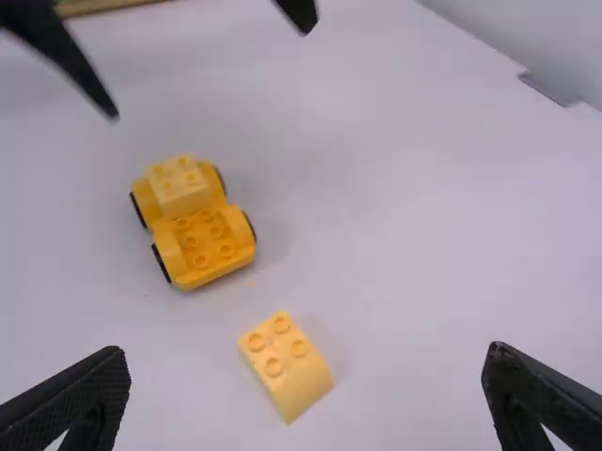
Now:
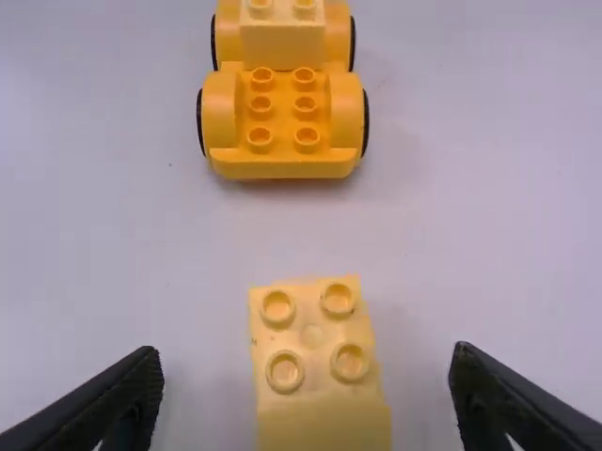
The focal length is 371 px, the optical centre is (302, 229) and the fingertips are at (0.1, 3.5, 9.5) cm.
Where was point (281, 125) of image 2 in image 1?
[209, 249]
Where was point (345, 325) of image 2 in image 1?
[289, 334]
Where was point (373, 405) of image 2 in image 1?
[318, 362]
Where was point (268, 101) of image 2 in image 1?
[194, 238]
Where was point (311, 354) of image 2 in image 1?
[280, 353]
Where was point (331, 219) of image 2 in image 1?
[255, 287]
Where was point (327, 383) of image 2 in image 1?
[293, 361]
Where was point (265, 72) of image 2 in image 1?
[183, 221]
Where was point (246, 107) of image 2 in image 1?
[184, 247]
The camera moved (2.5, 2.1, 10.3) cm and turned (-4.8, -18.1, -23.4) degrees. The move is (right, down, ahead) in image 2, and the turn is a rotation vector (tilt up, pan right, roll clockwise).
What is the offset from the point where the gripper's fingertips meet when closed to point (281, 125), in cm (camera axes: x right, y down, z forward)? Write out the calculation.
Match in image 1: (209, 249)
Lens distortion: small
Without the rotation = (209, 249) rotated by (4.8, 18.1, 23.4) degrees = (331, 204)
Shift in y = 204 − 125 = 79 px
Pixels from centre = 204 − 229 = -25 px
Depth = (focal length × move down − pixels from centre × move ahead) / shift = (371 × 2.1 − (-25) × 10.3) / 79 = (779.1 − (-257.5)) / 79 = 1036.6 / 79 = 13.1 cm
Right of the camera = (x − centre x) × depth / focal length = (281 − 302) × 13.1 / 371 = -0.7 cm
Down from the camera = (y − centre y) × depth / focal length = (125 − 229) × 13.1 / 371 = -3.7 cm
From the fingertips = (right, down, depth) − fingertips = (-0.7, -3.7, 13.1) − (0.1, 3.5, 9.5) = (-0.8, -7.2, 3.6) cm
Would closing now pinch that exact spot? no
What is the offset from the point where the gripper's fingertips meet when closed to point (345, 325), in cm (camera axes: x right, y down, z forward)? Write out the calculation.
Match in image 1: (289, 334)
Lens distortion: small
Without the rotation = (289, 334) rotated by (4.8, 18.1, 23.4) degrees = (369, 314)
Shift in x = 369 − 345 = 24 px
Pixels from centre = 369 − 302 = 67 px
Depth = (focal length × move right − pixels from centre × move ahead) / shift = (371 × 2.5 − 67 × 10.3) / 24 = (927.5 − 690.1) / 24 = 237.4 / 24 = 9.9 cm
Right of the camera = (x − centre x) × depth / focal length = (345 − 302) × 9.9 / 371 = 1.1 cm
Down from the camera = (y − centre y) × depth / focal length = (325 − 229) × 9.9 / 371 = 2.6 cm
From the fingertips = (right, down, depth) − fingertips = (1.1, 2.6, 9.9) − (0.1, 3.5, 9.5) = (1.0, -0.9, 0.4) cm
Would closing now pinch that exact spot? maybe
